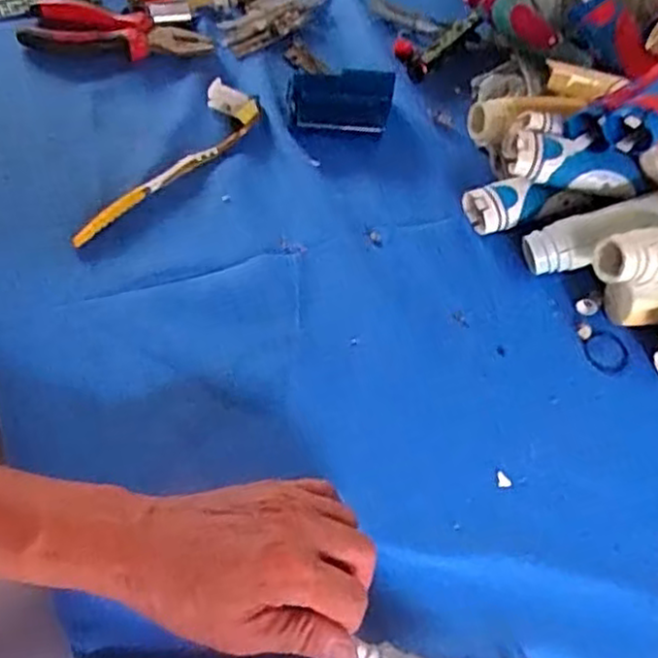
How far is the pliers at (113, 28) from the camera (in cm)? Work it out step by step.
Edge pixels: (20, 28), (214, 50)
True span across the line of sight ≈ 16.3 cm
Span in the image = √((214 - 20)² + (50 - 28)²) = 195 px
Focal length ≈ 710 px
Depth = focal length · true span / span in the image = 710 · 16.3 / 195 = 59.3 cm
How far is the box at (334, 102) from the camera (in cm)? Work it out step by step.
Edge pixels: (286, 98), (392, 104)
True span across the line of sight ≈ 8.2 cm
Span in the image = √((392 - 286)² + (104 - 98)²) = 106 px
Depth = focal length · true span / span in the image = 710 · 8.2 / 106 = 54.9 cm
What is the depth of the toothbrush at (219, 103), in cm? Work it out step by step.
Edge pixels: (228, 84), (78, 249)
True span across the line of sight ≈ 16.2 cm
Span in the image = √((228 - 78)² + (249 - 84)²) = 223 px
Depth = focal length · true span / span in the image = 710 · 16.2 / 223 = 51.6 cm
